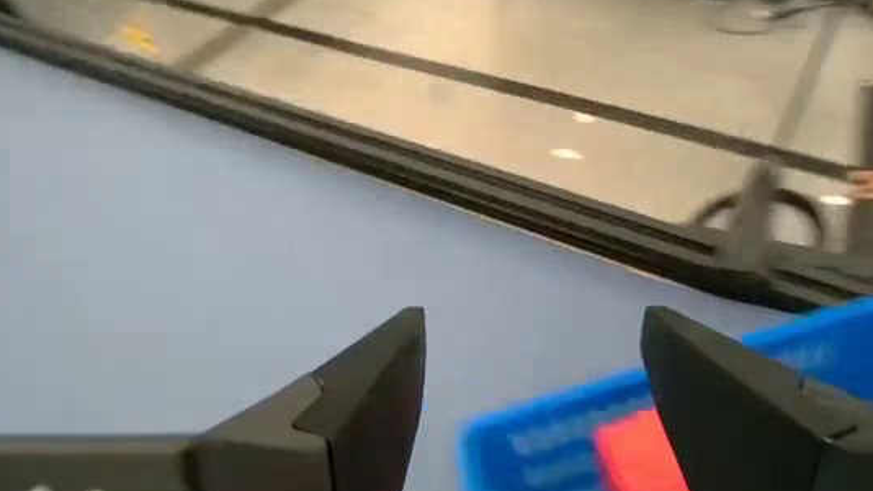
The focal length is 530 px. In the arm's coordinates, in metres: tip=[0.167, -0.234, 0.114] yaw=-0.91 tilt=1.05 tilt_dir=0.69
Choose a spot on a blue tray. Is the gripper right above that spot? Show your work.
Blue tray: at (860, 346)
Going straight down, the gripper lands at: (527, 455)
Gap right in the picture ≈ 0.114 m
Gap up in the picture ≈ 0.028 m
Picture right, in the arm's axes = (cos(yaw), sin(yaw)) = (cos(-0.91), sin(-0.91)) = (0.614, -0.790)
Picture up, in the arm's axes = (-sin(yaw), cos(yaw)) = (0.790, 0.614)
Move = gap right × picture right + gap up × picture up = 0.114 × (0.614, -0.790) + 0.028 × (0.790, 0.614) = (0.092, -0.073) m
Target = tip + move = (0.167, -0.234) + (0.092, -0.073) = (0.259, -0.307) m
Distance to move = √(0.092² + (-0.073)²) = 0.117 m
Lined up (within 0.02 m)? 0.117 ≥ 0.02, so no
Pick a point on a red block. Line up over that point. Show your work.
Red block: at (646, 486)
Going straight down, the gripper lands at: (527, 455)
Gap right in the picture ≈ 0.031 m
Gap up in the picture ≈ -0.018 m
Picture right, in the arm's axes = (cos(yaw), sin(yaw)) = (cos(-0.91), sin(-0.91)) = (0.614, -0.790)
Picture up, in the arm's axes = (-sin(yaw), cos(yaw)) = (0.790, 0.614)
Move = gap right × picture right + gap up × picture up = 0.031 × (0.614, -0.790) + (-0.018) × (0.790, 0.614) = (0.005, -0.036) m
Target = tip + move = (0.167, -0.234) + (0.005, -0.036) = (0.172, -0.270) m
Distance to move = √(0.005² + (-0.036)²) = 0.036 m
Already lined up (within 0.02 m)? 0.036 ≥ 0.02, so no
